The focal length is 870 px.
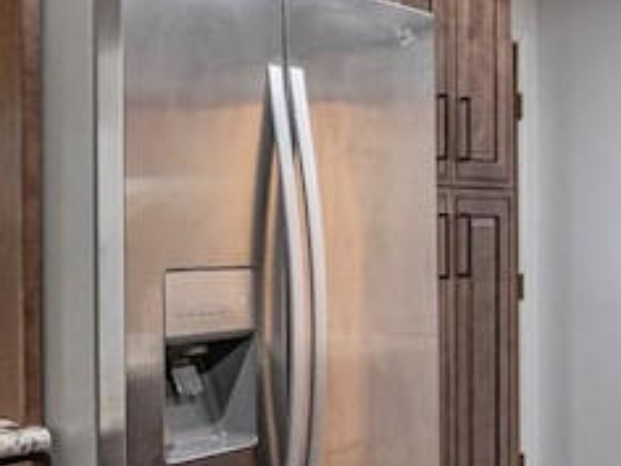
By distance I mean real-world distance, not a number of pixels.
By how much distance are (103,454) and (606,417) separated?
9.68 ft

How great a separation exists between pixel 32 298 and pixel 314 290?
534mm

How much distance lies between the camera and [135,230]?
1420 mm

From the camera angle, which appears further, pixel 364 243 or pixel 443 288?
pixel 443 288

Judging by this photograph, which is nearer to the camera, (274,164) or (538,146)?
(274,164)

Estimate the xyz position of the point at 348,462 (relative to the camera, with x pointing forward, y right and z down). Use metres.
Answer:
(1.81, 0.07, 0.47)

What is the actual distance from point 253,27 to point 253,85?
107mm

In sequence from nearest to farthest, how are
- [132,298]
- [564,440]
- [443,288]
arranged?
[132,298], [443,288], [564,440]

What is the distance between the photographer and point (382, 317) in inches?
75.1

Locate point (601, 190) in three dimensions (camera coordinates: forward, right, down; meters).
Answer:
(3.90, 1.21, -0.18)

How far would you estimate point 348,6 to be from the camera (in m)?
1.82

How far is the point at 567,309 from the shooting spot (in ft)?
13.2

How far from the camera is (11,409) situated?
4.95 ft

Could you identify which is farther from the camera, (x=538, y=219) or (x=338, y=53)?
(x=538, y=219)

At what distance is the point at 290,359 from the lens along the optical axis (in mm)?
1660

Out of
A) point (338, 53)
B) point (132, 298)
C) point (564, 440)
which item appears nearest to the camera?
point (132, 298)

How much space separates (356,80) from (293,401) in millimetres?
675

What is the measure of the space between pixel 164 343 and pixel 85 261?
19 centimetres

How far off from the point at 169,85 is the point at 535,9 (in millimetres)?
2968

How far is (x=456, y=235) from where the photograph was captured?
242cm

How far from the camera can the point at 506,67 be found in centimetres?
263

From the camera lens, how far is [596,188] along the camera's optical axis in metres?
3.92

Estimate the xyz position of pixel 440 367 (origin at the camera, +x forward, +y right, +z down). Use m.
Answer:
(2.37, 0.33, 0.35)
